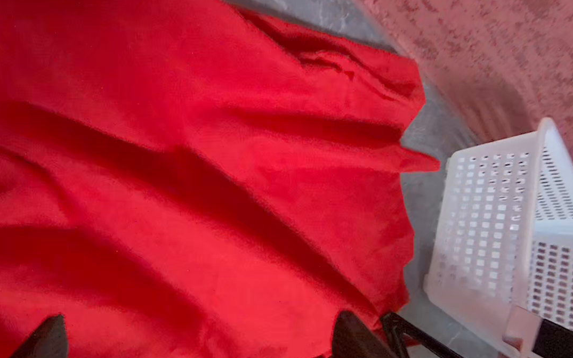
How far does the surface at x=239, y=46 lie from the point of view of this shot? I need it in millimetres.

About 245 millimetres.

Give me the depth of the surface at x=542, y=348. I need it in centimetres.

Maybe 39.0 centimetres.

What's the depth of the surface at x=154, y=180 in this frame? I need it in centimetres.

The camera is 20.9 centimetres from the surface at x=154, y=180.

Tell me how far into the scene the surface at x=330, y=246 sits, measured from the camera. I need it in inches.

About 14.4 inches.

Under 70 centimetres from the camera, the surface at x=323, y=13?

yes

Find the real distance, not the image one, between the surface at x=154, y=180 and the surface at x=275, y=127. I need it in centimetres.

That's roughly 11.4 centimetres.

